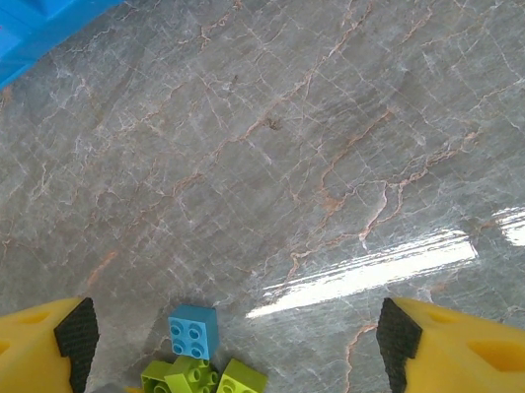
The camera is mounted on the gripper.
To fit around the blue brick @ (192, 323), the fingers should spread 3.6 cm.
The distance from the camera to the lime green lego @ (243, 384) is 28.3 cm.
